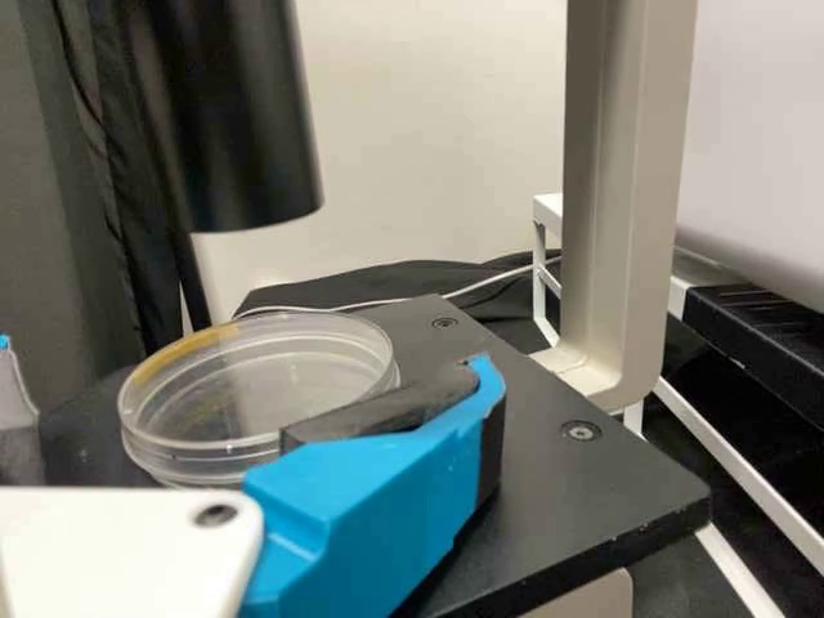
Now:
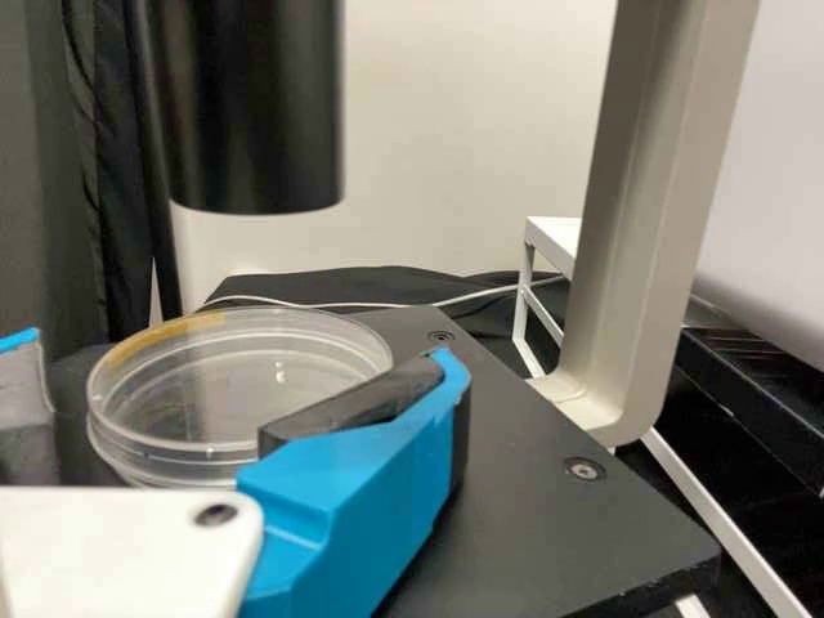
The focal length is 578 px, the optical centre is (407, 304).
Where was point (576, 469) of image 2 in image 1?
[573, 431]
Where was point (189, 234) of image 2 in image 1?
[211, 255]
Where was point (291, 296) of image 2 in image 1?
[311, 302]
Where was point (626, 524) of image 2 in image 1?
[620, 476]
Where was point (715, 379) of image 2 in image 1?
[723, 334]
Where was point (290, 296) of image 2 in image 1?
[310, 302]
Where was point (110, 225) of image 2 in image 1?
[135, 254]
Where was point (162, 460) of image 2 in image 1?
[190, 460]
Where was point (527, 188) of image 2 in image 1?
[534, 168]
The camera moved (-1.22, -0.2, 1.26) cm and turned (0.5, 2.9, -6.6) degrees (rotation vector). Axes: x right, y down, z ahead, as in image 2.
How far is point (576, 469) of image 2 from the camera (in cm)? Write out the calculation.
In image 1: (573, 431)
Lens distortion: small
With the camera's turn undone = (573, 431) rotated by (-0.5, -2.9, 6.6) degrees = (526, 451)
Disparity in x = 526 - 576 = -50 px
Pixels from centre = 526 - 407 = 119 px
Depth = (focal length × move right - pixels from centre × move ahead) / disparity = (578 × (-1.22) - 119 × 1.26) / (-50) = (-705.16 - 149.94) / (-50) = -855.1 / (-50) = 17.1 cm
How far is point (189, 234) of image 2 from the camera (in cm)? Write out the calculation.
In image 1: (211, 255)
Lens distortion: small
With the camera's turn undone = (211, 255) rotated by (-0.5, -2.9, 6.6) degrees = (185, 235)
Disparity in x = 185 - 189 = -4 px, too small to triangulate
Depth by eye ≈ 85.1 cm
